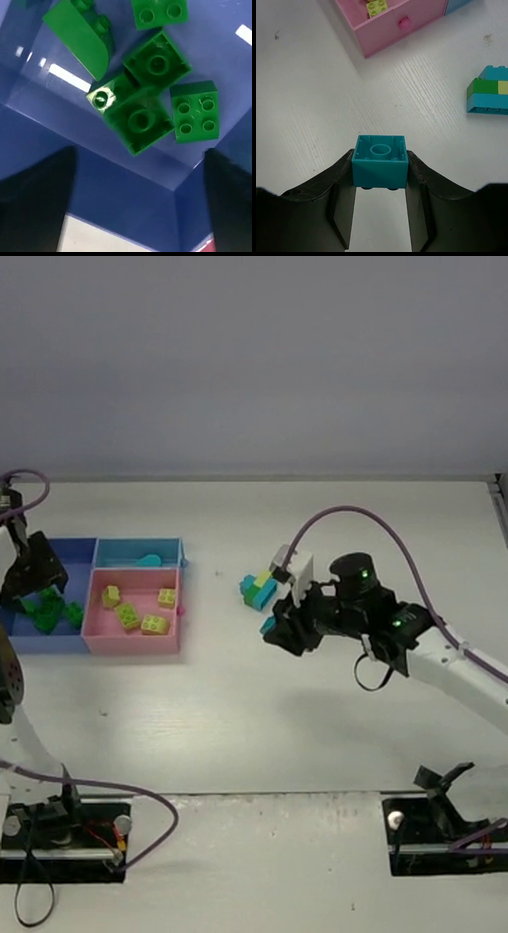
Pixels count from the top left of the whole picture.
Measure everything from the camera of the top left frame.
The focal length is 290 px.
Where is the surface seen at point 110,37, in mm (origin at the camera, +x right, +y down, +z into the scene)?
(-10, -55, 179)

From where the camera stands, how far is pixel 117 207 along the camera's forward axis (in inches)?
8.15

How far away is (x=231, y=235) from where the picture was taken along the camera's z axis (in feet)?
0.31

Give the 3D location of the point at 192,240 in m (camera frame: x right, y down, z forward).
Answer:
(0.046, 0.079, 0.198)

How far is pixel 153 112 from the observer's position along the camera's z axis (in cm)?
18.3

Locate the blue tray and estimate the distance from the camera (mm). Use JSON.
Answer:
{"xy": [100, 186], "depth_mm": 214}

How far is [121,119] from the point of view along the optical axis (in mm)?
187

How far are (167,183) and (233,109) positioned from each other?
87 millimetres

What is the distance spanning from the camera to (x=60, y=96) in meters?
0.22

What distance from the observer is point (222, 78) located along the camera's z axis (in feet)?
0.66

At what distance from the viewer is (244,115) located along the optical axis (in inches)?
8.40

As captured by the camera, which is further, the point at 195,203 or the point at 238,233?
the point at 195,203

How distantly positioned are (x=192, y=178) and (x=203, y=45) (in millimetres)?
109

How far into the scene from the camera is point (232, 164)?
0.11m

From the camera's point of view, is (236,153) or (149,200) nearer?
(236,153)

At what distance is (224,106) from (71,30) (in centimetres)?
12.2

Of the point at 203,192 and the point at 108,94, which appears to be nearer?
the point at 108,94

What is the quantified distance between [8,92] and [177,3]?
0.13 meters
